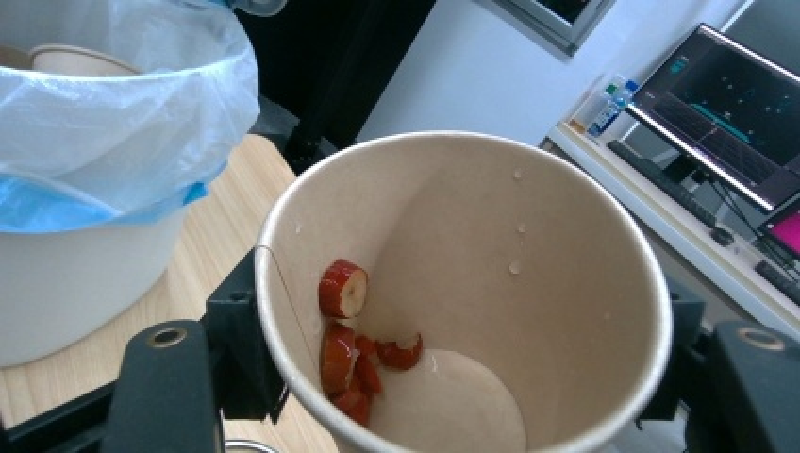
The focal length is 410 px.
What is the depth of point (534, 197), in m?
0.101
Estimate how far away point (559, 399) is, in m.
0.095
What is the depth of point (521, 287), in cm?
11.8
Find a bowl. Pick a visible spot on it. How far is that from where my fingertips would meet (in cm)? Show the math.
Where the fingertips would meet: at (431, 250), depth ~ 11.2 cm
Bowl: at (500, 250), depth ~ 12.0 cm
Ahead = object depth - fingertip depth = 12.0 - 11.2 = 0.8 cm
Right of the fingertips ~ 2.1 cm
Down from the fingertips ~ 0.0 cm
Total distance = sqrt(ahead**2 + right**2 + down**2) = sqrt(0.8**2 + 2.1**2 + 0.0**2) = 2.2 cm
